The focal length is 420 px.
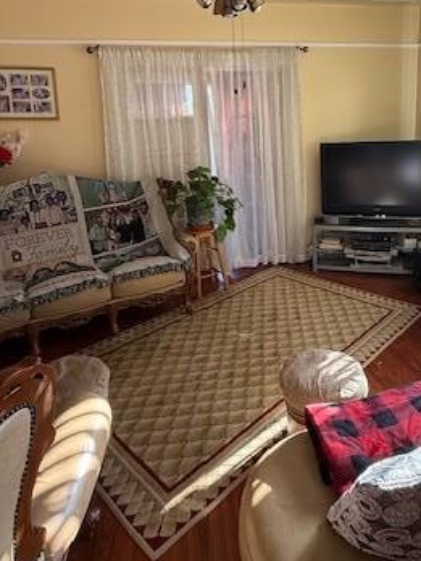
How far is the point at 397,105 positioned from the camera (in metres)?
3.68

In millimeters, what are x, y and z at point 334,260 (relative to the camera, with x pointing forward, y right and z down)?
(3868, 1176, -208)

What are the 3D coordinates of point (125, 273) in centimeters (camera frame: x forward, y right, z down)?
(305, -56, -9)

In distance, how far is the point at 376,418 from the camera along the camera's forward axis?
148 centimetres

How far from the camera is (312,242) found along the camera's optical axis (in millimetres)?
4028

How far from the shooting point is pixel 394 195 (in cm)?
348

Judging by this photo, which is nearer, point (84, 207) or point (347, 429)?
point (347, 429)

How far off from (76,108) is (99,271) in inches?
56.4

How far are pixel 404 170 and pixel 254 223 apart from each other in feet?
4.74

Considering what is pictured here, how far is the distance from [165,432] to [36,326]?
1163 mm

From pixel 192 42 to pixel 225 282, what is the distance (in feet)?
6.83

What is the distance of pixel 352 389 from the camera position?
1.69 meters

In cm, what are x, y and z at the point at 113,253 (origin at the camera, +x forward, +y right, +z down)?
(331, -70, -24)

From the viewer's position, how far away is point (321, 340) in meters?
2.76

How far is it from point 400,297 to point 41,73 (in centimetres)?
336

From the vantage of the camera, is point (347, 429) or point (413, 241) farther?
point (413, 241)

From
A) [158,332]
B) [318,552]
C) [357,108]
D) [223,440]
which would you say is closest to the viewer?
[318,552]

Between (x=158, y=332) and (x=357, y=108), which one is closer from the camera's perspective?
(x=158, y=332)

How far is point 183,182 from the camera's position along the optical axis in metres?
3.54

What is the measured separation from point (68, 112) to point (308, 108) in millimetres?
2086

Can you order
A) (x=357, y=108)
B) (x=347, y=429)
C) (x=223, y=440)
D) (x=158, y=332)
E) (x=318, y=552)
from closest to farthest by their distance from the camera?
1. (x=318, y=552)
2. (x=347, y=429)
3. (x=223, y=440)
4. (x=158, y=332)
5. (x=357, y=108)

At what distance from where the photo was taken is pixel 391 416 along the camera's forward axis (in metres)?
1.48

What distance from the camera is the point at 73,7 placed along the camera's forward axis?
10.3 ft
